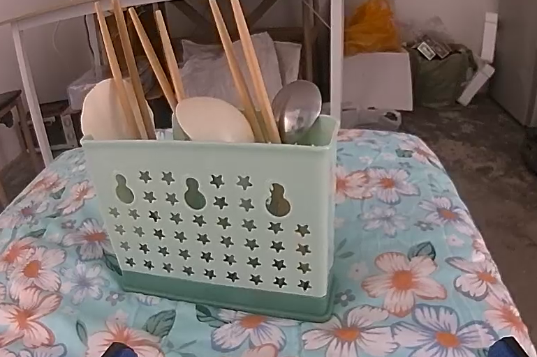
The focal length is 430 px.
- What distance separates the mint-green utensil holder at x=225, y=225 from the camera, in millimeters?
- 290 millimeters
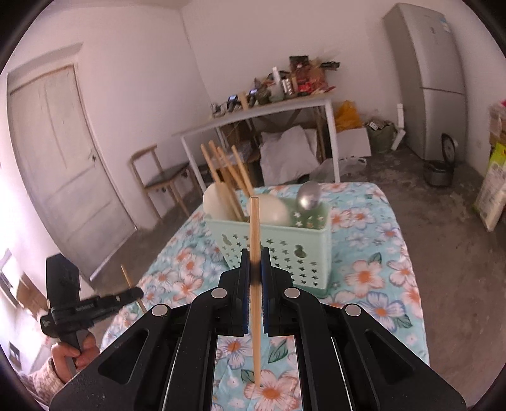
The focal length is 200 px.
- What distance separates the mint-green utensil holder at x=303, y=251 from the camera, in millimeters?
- 228 millimeters
